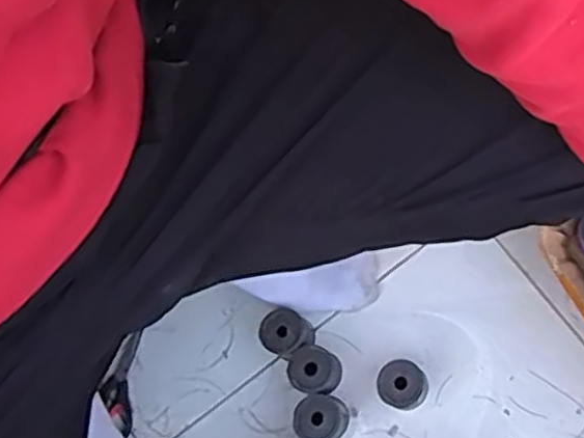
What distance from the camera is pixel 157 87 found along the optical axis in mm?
442

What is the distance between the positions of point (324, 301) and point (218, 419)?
0.515 feet

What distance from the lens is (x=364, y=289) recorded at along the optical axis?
29.10 inches

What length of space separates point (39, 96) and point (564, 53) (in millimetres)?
242

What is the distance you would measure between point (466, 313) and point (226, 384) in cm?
24.8

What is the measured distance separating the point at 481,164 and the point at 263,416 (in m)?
0.390

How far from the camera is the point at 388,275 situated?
75.4 cm

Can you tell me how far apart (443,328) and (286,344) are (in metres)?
0.154

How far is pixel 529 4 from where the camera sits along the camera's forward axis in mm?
300

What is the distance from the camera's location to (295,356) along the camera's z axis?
706mm

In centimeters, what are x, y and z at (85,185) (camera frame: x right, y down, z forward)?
(-10.2, -1.7, 40.7)

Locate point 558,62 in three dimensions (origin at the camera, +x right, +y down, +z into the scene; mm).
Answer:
(129, -76, 342)

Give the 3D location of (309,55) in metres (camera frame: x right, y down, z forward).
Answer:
(0.014, -0.106, 0.487)

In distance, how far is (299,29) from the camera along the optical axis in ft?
1.631

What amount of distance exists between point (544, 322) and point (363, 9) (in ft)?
1.225

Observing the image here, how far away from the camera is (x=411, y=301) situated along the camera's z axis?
740mm

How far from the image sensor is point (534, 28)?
31.1 centimetres

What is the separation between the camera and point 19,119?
1.168ft
